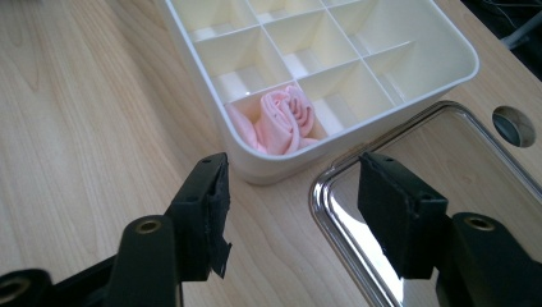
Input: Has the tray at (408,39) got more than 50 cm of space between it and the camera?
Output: No
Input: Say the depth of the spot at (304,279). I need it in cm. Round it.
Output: 20 cm
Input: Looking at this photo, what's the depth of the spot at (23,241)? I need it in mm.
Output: 184 mm
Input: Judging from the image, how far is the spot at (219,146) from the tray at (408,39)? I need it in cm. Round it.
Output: 20 cm
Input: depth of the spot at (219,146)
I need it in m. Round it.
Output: 0.23 m
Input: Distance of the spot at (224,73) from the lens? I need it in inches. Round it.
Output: 10 in
